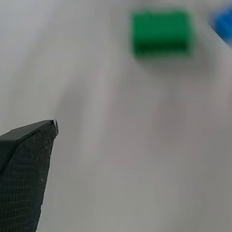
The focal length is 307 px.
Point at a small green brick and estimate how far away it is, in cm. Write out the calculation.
Location: (162, 33)
Edge pixels: (131, 33), (192, 31)
Size in pixels = sqrt((192 - 131)**2 + (33 - 31)**2) = 61 px
Physical size ~ 3.3 cm
Depth = focal length * physical size / size in pixels = 307 * 3.3 / 61 = 16.6 cm
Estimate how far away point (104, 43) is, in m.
0.185
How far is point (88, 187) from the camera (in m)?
0.140
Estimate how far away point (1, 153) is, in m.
0.070
